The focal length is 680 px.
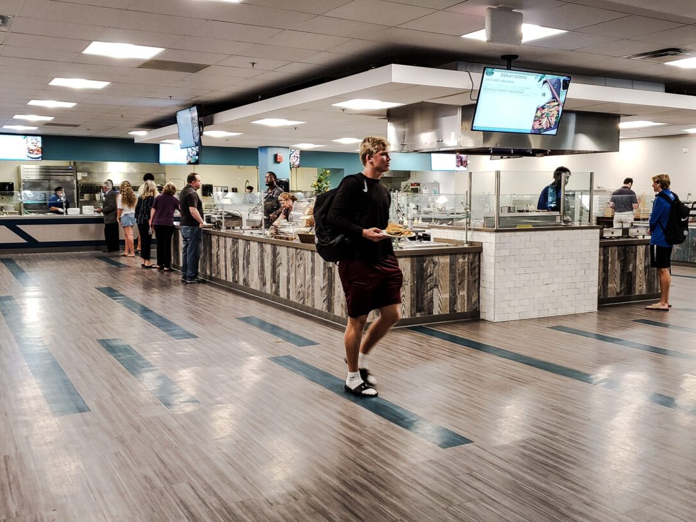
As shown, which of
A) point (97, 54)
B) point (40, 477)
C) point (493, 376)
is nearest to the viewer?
point (40, 477)

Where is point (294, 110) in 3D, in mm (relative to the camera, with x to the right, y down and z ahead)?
(-809, -2301, 10387)

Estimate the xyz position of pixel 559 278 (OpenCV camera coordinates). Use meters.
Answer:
(2.41, 0.20, 7.60)

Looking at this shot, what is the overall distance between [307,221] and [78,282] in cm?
414

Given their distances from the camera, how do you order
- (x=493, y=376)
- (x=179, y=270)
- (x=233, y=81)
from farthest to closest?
(x=179, y=270) > (x=233, y=81) > (x=493, y=376)

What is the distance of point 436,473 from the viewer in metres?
3.28

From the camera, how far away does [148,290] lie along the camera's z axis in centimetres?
960

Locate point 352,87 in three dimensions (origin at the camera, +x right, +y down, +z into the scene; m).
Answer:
(0.05, -2.06, 8.04)

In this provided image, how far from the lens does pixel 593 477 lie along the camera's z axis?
10.5 ft

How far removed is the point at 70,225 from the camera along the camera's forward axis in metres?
16.2

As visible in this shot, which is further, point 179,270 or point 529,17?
point 179,270

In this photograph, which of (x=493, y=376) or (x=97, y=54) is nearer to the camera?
(x=493, y=376)

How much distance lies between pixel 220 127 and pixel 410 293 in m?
7.04

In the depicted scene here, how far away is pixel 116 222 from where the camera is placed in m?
15.8

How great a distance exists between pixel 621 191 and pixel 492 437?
374 inches

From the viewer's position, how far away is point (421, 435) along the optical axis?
3816 millimetres

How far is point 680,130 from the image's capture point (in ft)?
42.6

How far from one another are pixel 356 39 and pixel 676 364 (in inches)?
170

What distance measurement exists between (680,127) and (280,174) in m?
9.74

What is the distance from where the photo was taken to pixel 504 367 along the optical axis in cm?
533

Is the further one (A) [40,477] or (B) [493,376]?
(B) [493,376]

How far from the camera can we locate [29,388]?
189 inches

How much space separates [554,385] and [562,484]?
1.74 m
